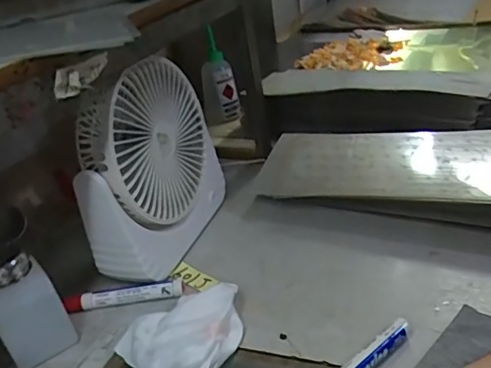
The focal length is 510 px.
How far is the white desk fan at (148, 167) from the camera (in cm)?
52.9
